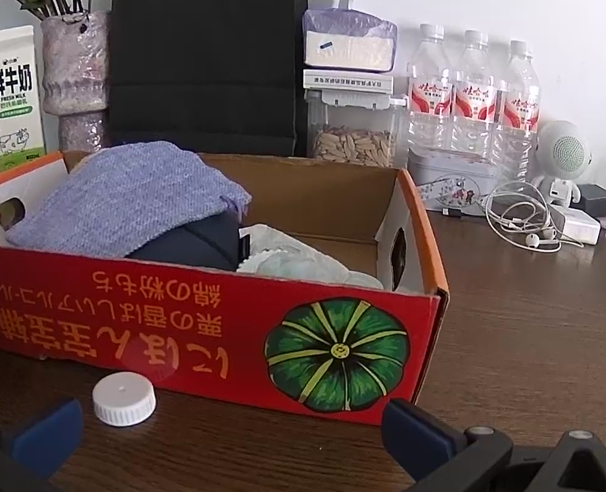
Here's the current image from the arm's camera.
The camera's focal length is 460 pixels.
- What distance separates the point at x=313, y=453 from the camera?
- 0.181 m
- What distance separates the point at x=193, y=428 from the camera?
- 0.187 m
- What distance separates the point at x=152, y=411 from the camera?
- 0.193 m
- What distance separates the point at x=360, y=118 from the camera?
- 0.518 m
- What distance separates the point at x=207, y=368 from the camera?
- 0.196 m
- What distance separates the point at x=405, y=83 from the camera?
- 0.585 m
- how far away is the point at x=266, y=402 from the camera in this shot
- 0.200 m
